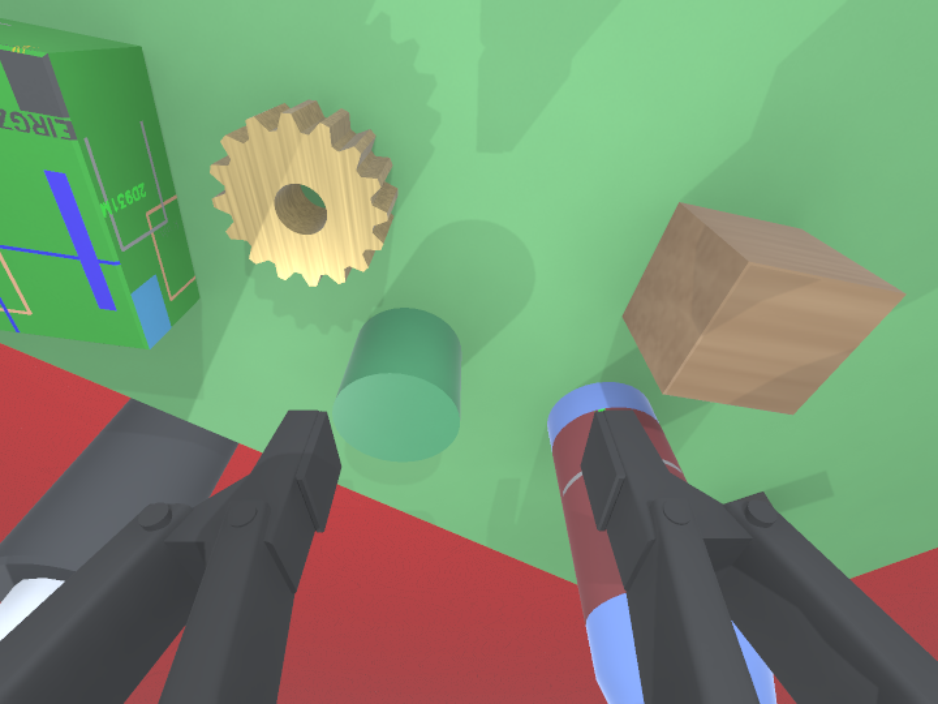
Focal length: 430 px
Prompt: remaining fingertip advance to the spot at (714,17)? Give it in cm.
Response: 6.5 cm

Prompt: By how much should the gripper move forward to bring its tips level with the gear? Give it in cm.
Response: 5.1 cm

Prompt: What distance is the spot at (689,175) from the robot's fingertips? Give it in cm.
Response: 10.4 cm

